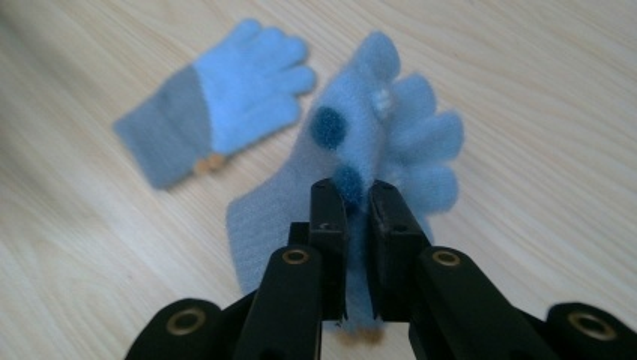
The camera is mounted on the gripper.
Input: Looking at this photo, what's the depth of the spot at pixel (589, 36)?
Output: 9.2 inches
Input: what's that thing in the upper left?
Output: a light blue knitted glove with a grey-blue cuff
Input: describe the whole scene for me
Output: Black gripper jaws are closed on a fuzzy blue glove with darker blue round spots on it. Another glove, light blue with a grey-blue cuff, lies flat nearby. Both are on a pale wood-grain surface.
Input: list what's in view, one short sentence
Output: Two blue knitted gloves on a pale wood-grain surface, with black gripper jaws at the bottom.
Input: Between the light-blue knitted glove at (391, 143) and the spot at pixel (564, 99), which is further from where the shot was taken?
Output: the spot at pixel (564, 99)
